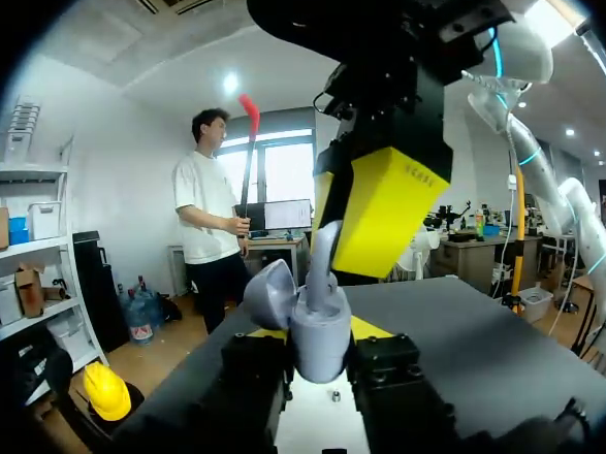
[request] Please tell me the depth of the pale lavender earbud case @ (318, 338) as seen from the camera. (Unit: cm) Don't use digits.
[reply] Seven centimetres.
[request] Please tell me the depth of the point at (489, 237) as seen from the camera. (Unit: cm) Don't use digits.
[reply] One hundred thirty-three centimetres.
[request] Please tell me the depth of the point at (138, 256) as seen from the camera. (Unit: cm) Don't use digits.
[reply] One hundred ninety-three centimetres.
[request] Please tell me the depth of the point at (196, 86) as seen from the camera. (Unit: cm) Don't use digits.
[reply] Two hundred one centimetres.
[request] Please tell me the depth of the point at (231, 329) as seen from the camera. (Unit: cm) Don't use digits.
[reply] Forty-two centimetres.
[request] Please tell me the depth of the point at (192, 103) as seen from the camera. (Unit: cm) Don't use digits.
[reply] Two hundred thirty-three centimetres.
